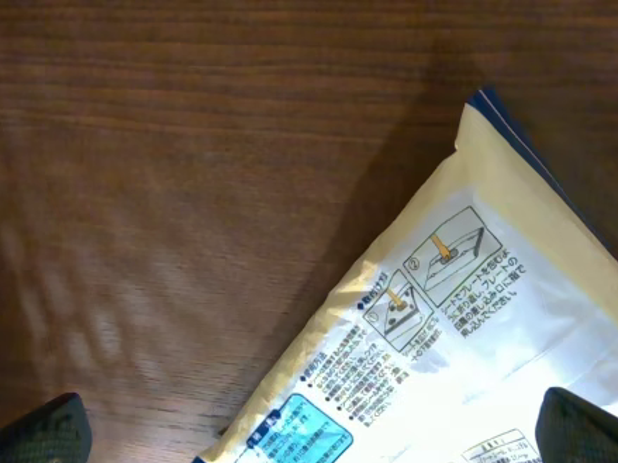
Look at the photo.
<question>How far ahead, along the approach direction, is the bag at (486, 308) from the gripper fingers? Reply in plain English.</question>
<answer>I'd say 45 millimeters.</answer>
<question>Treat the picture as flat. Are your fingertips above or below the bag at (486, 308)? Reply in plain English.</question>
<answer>In the picture, the fingertips are below the bag at (486, 308).</answer>
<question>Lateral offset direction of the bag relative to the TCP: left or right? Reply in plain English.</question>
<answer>Should be right.</answer>
